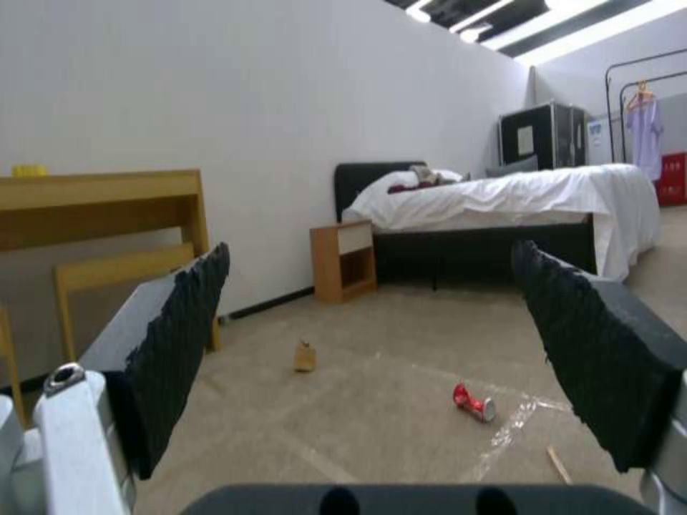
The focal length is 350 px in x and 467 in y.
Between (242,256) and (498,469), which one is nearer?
(498,469)

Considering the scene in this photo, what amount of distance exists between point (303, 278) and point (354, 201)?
789 millimetres

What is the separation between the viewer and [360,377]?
4.726ft

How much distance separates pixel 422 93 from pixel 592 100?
3471 mm

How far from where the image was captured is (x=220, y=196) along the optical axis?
249.4 centimetres

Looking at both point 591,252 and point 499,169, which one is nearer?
point 591,252

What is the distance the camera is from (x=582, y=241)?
1827 millimetres

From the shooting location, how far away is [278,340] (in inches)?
79.22

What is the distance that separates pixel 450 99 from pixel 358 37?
163.9 cm

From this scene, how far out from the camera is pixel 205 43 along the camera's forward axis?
244.3cm

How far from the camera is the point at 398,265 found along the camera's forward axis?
2811 mm

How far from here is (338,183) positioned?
3.223m

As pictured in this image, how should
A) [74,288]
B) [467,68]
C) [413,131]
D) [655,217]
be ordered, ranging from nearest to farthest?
[74,288]
[655,217]
[413,131]
[467,68]

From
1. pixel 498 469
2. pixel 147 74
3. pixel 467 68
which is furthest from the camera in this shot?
pixel 467 68

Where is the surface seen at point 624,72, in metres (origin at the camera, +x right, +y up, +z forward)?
(4.144, 2.056, 5.108)

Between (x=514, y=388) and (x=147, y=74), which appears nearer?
(x=514, y=388)

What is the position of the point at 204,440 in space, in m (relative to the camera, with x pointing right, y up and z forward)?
(-0.470, -0.462, 1.170)

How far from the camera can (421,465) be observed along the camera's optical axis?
910mm

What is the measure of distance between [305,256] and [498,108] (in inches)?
159.70

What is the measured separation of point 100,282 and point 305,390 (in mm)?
1075

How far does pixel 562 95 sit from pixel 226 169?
594.0cm

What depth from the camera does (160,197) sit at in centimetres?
184.4

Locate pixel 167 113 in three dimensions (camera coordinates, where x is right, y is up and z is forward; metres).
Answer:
(-1.155, 0.711, 2.269)
